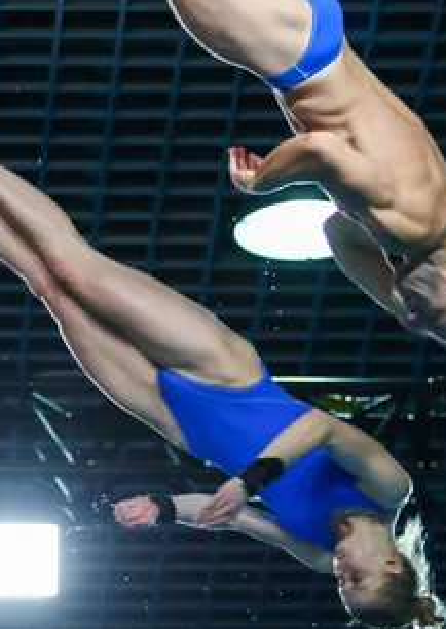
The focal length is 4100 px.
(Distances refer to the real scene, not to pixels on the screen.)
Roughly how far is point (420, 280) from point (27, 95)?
13.5ft

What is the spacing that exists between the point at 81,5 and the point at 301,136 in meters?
4.03

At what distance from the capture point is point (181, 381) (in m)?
10.9

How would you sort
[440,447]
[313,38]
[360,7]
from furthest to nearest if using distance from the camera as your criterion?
[440,447], [360,7], [313,38]

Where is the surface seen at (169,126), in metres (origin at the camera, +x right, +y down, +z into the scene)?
(-0.19, -0.68, 14.82)

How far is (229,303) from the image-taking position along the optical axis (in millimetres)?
16031

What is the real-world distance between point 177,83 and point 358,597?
153 inches

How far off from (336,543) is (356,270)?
2.47 ft

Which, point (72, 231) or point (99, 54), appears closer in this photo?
point (72, 231)

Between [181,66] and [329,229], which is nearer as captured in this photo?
[329,229]

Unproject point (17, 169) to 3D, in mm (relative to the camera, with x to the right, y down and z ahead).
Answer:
(-755, -532, 15041)

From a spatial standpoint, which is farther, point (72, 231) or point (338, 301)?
point (338, 301)

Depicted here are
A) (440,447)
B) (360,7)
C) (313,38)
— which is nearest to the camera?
(313,38)

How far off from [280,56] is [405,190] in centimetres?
51

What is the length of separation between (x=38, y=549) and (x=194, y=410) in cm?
443

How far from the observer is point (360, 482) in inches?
441

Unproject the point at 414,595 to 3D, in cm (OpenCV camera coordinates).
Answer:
(52, 76, 1118)

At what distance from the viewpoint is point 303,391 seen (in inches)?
604

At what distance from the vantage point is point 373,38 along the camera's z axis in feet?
47.4

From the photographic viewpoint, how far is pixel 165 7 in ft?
46.7

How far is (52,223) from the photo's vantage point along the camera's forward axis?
1086 cm

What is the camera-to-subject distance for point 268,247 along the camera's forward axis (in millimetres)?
14908

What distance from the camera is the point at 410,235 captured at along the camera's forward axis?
1052cm
